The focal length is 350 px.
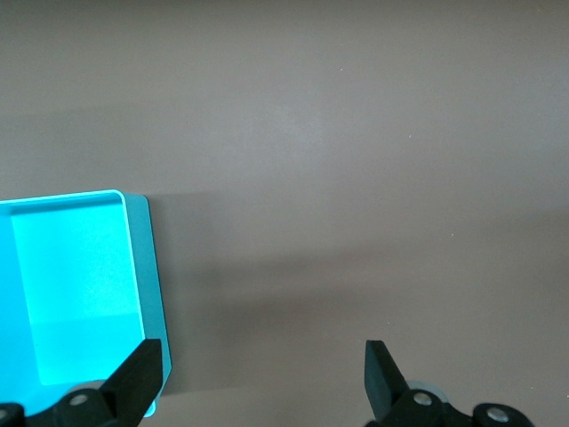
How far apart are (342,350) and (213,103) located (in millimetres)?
454

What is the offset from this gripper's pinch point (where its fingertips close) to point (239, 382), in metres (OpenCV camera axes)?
(-0.070, 0.218, 0.416)

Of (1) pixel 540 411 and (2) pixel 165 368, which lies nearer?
(2) pixel 165 368

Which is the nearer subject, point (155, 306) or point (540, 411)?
point (155, 306)

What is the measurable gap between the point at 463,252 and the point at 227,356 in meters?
0.429

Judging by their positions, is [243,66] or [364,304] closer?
[243,66]

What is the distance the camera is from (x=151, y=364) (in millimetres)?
138

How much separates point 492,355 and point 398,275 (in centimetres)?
21.8

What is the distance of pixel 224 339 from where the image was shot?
1.878 feet

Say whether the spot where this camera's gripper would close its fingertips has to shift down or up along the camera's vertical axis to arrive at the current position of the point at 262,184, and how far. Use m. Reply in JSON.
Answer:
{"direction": "up", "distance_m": 0.114}

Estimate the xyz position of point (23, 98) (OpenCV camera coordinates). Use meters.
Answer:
(-0.409, -0.184, 0.530)

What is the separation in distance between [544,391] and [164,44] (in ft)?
2.801

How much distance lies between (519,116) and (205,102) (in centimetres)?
49.9

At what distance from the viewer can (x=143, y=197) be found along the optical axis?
0.530m

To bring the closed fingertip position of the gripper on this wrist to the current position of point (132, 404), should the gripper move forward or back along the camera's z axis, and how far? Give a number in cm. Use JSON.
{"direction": "back", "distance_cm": 4.3}

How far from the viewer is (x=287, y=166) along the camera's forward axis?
0.547 metres

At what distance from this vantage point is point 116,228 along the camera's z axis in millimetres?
546

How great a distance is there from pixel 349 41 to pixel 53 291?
0.617 meters

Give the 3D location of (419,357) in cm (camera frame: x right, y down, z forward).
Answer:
(22.4, 23.7, 58.2)

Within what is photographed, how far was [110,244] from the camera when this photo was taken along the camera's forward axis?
548mm

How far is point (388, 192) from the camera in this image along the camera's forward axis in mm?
554

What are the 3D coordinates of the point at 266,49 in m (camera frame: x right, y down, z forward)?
(-0.032, -0.259, 0.529)

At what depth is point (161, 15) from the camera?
20.55 inches

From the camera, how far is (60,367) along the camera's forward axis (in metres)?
0.566

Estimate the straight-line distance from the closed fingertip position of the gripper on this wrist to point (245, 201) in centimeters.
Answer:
40.0
